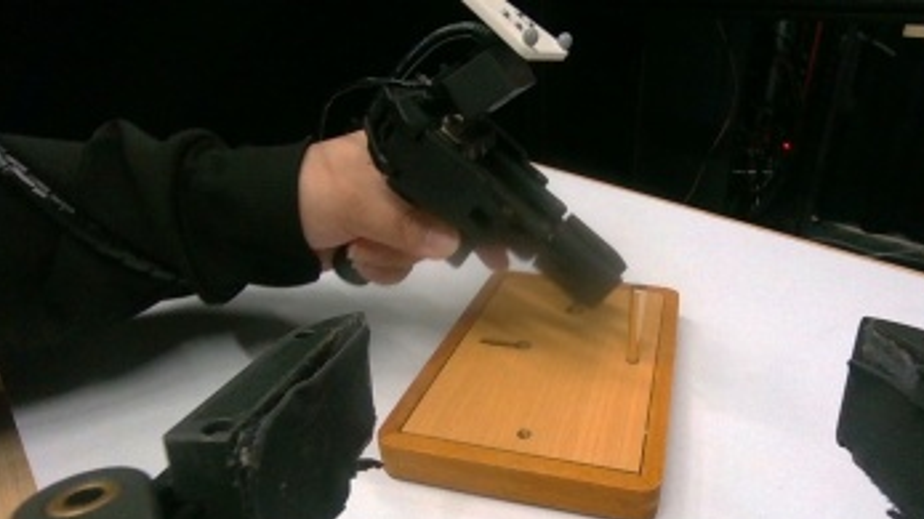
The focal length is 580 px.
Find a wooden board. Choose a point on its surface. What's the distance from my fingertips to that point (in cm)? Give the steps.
Where the fingertips would meet: at (593, 352), depth ≈ 11.2 cm
Wooden board: at (531, 416), depth ≈ 25.8 cm
Ahead = object depth − fingertip depth = 25.8 − 11.2 = 14.6 cm
Right of the fingertips ≈ -1.6 cm
Down from the fingertips ≈ 3.7 cm
Straight-line distance = √(ahead² + right² + down²) = √(14.6² + (-1.6)² + 3.7²) = 15.1 cm
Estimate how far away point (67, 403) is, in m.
0.297
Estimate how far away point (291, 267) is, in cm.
29.8
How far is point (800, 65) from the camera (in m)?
2.181
